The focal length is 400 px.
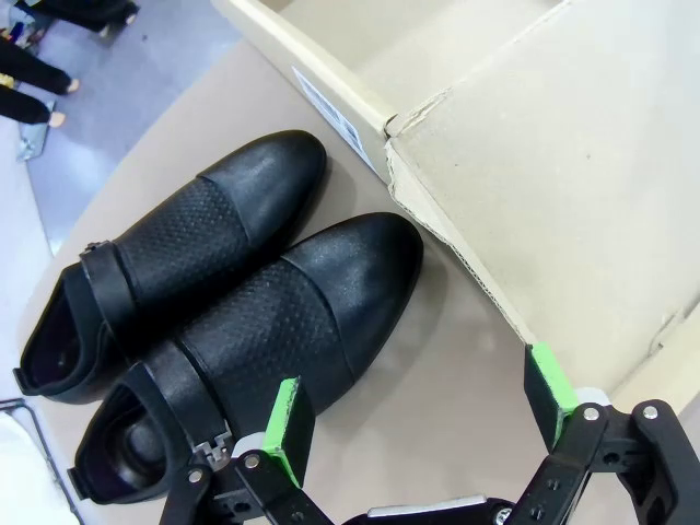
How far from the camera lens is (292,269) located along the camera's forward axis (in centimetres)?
22.1

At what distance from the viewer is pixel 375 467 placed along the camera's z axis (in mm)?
245

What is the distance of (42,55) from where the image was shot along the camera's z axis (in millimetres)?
1870

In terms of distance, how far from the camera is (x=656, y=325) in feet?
0.661

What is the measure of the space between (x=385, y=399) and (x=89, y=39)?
8.478 ft

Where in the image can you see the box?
(525,164)

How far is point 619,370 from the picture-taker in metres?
0.206

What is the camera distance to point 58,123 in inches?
65.35

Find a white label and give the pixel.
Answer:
[329, 106]

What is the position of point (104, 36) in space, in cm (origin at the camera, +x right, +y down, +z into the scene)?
(-139.4, -131.1, 165.3)

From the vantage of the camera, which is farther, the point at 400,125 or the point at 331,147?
the point at 331,147

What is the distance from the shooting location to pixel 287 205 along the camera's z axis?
238mm

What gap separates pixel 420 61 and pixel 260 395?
0.242m

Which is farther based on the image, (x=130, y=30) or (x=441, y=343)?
(x=130, y=30)

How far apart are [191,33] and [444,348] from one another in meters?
1.802

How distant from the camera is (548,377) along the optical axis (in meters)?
0.105

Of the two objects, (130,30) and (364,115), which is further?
(130,30)

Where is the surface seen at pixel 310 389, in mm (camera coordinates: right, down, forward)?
(-23, 68, 217)

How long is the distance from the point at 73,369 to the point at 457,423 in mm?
252
